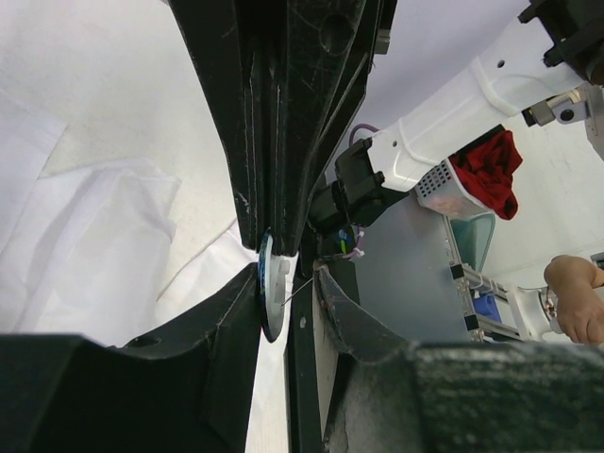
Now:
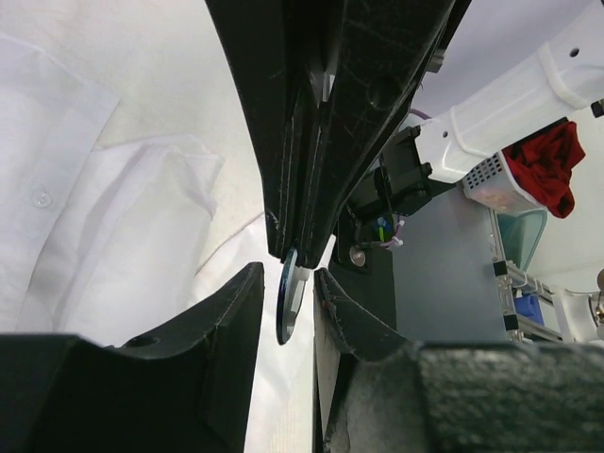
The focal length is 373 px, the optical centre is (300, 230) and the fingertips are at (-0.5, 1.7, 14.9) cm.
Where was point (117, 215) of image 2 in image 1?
[70, 244]
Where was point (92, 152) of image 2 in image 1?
[38, 179]
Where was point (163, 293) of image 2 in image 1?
[124, 322]
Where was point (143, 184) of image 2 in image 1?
[97, 209]
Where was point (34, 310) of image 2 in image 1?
out of view
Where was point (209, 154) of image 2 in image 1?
[164, 176]
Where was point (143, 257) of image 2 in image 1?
[100, 285]
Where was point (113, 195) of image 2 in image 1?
[64, 223]
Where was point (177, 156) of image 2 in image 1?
[132, 179]
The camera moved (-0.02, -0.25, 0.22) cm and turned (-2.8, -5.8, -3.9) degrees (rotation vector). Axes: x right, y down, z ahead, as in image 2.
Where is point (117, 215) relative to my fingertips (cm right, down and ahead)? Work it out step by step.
Same point in image 1: (70, 244)
Lens distortion: small
Corrected for the turn = (70, 244) rotated by (2.8, 5.8, 3.9) degrees = (119, 212)
Disparity in y = 212 - 215 = -3 px, too small to triangulate
Depth by eye: about 28.0 cm
Right of the camera: about -13.9 cm
Down from the camera: about -1.1 cm
From the fingertips = (right, down, depth) - fingertips = (-13.9, -1.1, 28.0) - (-0.5, 1.7, 14.9) = (-13.4, -2.8, 13.1) cm
Between the fingers? no
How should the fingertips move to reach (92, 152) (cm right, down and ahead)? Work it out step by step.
Same point in image 1: (38, 179)
Lens distortion: small
Corrected for the turn = (38, 179) rotated by (2.8, 5.8, 3.9) degrees = (93, 148)
Disparity in y = 148 - 152 = -4 px, too small to triangulate
Depth by eye: about 30.2 cm
Right of the camera: about -17.1 cm
Down from the camera: about -6.4 cm
From the fingertips = (right, down, depth) - fingertips = (-17.1, -6.4, 30.2) - (-0.5, 1.7, 14.9) = (-16.6, -8.1, 15.3) cm
Between the fingers? no
